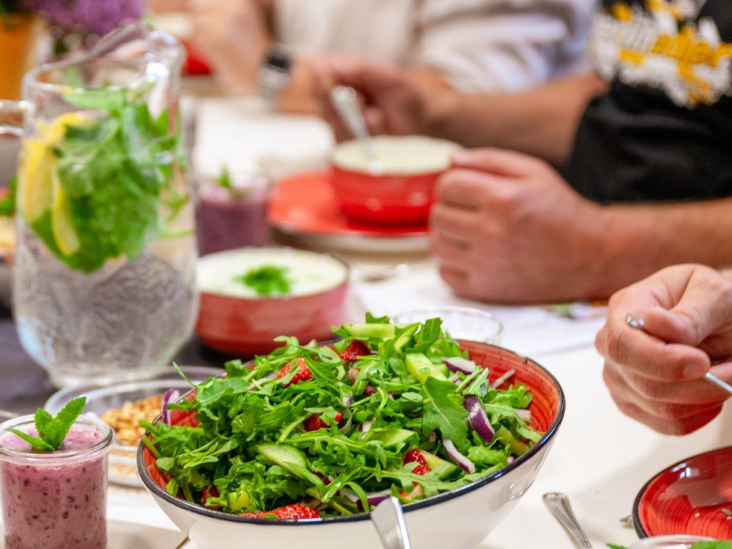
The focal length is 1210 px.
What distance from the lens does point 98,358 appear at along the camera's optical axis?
1300 mm

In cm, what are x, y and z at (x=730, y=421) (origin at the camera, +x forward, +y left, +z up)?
(131, -38, -16)

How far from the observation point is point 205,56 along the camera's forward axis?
2801 mm

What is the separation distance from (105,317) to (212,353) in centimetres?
21

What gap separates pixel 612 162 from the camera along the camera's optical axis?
2.07 meters

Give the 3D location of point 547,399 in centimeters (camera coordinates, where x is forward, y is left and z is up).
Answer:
(100, -15, -10)

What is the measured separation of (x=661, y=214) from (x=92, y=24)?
107cm

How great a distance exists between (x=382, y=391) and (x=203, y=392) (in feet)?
0.47

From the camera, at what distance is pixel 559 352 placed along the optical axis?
1.48 metres

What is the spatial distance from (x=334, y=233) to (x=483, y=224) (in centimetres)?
31

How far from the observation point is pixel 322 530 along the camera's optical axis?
815 mm

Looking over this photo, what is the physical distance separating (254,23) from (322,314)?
158 cm

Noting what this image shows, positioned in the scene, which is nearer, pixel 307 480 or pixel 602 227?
pixel 307 480

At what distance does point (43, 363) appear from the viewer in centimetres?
133

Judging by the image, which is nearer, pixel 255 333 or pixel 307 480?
pixel 307 480

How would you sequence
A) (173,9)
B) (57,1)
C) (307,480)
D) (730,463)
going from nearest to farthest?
1. (307,480)
2. (730,463)
3. (57,1)
4. (173,9)

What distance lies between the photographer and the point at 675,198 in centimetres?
197

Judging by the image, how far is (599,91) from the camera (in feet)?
7.86

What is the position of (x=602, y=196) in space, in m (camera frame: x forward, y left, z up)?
(2.11, -0.39, 0.13)

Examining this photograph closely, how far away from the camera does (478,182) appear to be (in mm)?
1593

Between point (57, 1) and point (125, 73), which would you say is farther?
point (57, 1)

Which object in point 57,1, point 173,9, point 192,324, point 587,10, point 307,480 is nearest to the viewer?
point 307,480

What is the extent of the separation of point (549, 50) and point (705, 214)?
1.08m
